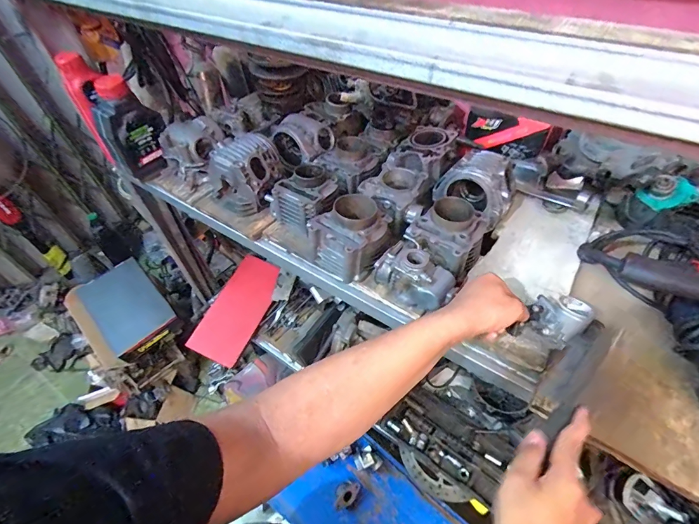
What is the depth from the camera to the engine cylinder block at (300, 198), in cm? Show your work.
Edges: (277, 220), (328, 173)
Real size across the view ≈ 13.0 cm
Apparent size = √((328 − 277)² + (220 − 173)²) = 69 px
Focal length ≈ 360 px
Distance from the camera = focal length × real size ÷ apparent size = 360 × 13.0 ÷ 69 = 67.8 cm
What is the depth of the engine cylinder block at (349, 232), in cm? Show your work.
Edges: (315, 264), (380, 209)
Real size across the view ≈ 14.3 cm
Apparent size = √((380 − 315)² + (264 − 209)²) = 85 px
Distance from the camera = focal length × real size ÷ apparent size = 360 × 14.3 ÷ 85 = 60.6 cm
